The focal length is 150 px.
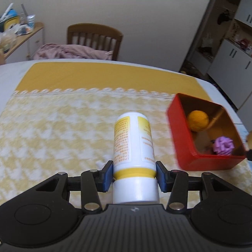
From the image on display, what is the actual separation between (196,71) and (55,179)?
3054 millimetres

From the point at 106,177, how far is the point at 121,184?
18mm

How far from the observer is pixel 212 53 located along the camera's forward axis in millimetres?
2365

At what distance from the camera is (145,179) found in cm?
11.6

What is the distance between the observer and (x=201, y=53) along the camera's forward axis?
242.7 cm

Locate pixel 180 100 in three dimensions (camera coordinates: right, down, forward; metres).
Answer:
(0.146, -0.069, 0.366)

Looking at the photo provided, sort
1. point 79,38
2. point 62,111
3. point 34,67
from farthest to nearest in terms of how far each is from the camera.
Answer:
1. point 79,38
2. point 34,67
3. point 62,111

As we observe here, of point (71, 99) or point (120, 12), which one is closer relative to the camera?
point (71, 99)

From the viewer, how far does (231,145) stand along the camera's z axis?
27.8cm

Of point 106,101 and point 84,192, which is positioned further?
point 106,101

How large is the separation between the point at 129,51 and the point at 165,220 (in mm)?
1284

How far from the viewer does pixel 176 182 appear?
0.083m

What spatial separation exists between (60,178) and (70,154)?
181mm

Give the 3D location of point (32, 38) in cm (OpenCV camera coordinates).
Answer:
(-61.6, -56.9, 67.2)

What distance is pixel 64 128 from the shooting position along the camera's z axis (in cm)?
28.9

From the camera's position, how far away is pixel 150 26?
3.181 feet

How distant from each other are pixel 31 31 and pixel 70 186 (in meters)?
1.054

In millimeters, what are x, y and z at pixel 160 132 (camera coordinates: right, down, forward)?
(81, 14, 337)

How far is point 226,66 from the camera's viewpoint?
6.036 feet

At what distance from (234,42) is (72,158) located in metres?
2.835

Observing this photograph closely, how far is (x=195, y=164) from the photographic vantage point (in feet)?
0.840

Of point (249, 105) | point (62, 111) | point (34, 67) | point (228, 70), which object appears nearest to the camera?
point (62, 111)

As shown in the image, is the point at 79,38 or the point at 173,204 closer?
the point at 173,204
